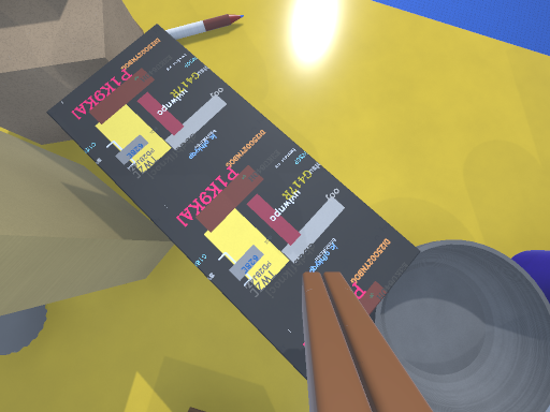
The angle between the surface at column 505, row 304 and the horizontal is 48 deg.
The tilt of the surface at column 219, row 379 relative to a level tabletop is 0 deg.
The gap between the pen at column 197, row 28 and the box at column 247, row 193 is 8.8 centimeters.
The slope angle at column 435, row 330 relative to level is 0 deg.
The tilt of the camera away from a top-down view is 10 deg.
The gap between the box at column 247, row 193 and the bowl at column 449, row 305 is 1.8 centimeters.
